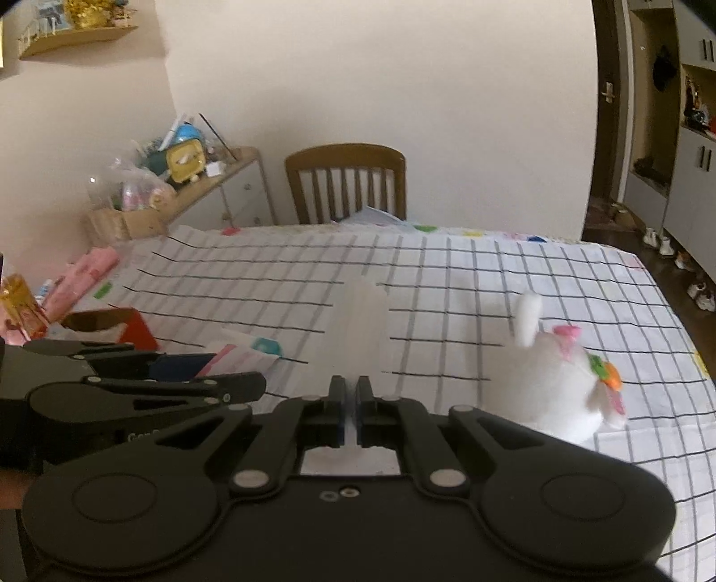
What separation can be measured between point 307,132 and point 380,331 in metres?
1.124

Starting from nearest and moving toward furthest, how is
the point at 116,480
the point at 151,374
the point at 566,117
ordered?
1. the point at 116,480
2. the point at 151,374
3. the point at 566,117

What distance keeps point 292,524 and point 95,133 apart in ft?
3.912

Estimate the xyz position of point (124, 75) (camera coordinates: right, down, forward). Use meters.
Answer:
(-0.799, -0.806, 0.747)

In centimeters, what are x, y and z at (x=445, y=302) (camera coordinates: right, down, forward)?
(11.1, -0.4, 38.7)

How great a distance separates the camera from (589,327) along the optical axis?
1.043 feet

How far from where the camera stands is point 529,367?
208 millimetres

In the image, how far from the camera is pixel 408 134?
1020 mm

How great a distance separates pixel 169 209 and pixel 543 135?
1.202m

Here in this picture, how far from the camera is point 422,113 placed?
96.3 cm

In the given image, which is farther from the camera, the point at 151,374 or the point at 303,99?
the point at 303,99

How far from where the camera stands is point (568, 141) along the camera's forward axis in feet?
2.906

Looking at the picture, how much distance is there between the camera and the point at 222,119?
3.524ft

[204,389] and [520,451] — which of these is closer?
[520,451]

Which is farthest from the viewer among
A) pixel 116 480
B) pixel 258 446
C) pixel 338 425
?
pixel 338 425

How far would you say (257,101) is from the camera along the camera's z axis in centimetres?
102.0

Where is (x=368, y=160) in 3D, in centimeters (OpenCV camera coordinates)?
(5.3, -45.9, 99.0)

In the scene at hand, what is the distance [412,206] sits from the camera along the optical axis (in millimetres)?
1185

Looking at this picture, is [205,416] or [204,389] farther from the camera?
[204,389]

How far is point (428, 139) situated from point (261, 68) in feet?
2.128

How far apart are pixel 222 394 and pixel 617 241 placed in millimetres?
2550

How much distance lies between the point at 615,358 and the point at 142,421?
0.404 meters

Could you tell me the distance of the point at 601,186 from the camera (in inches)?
85.17
